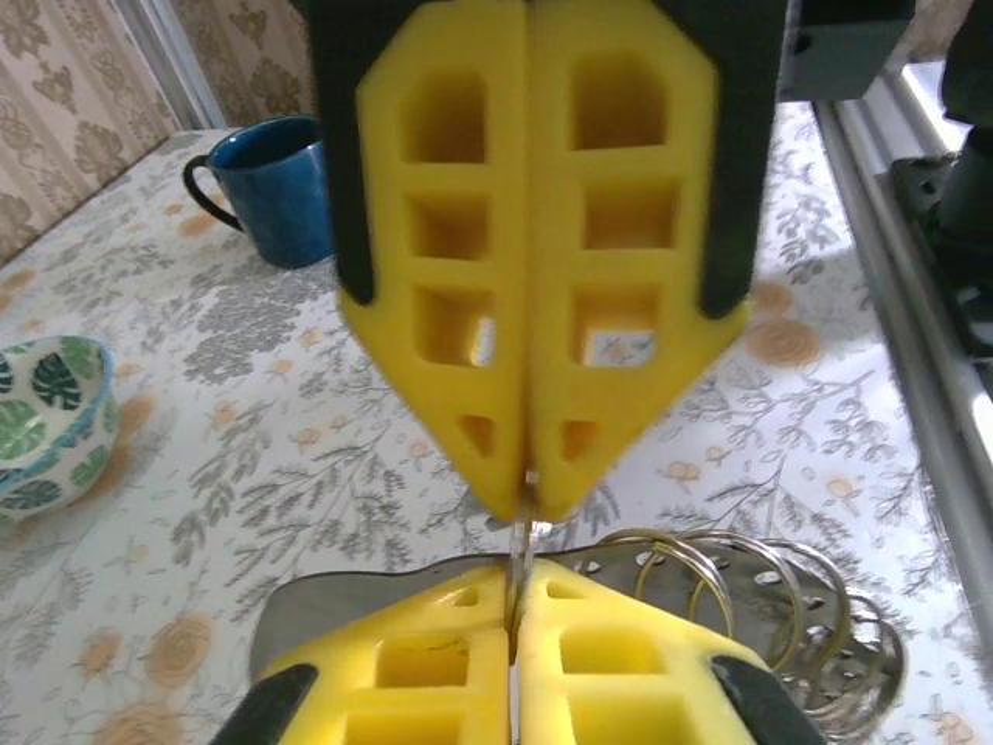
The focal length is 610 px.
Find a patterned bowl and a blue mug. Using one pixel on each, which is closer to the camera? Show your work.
Patterned bowl: at (56, 399), depth: about 36.1 cm
Blue mug: at (267, 166), depth: about 40.3 cm
Depths: 36.1 < 40.3
Closer to the camera: patterned bowl
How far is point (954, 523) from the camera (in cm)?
24.9
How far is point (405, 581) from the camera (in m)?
0.268
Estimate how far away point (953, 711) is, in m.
0.203
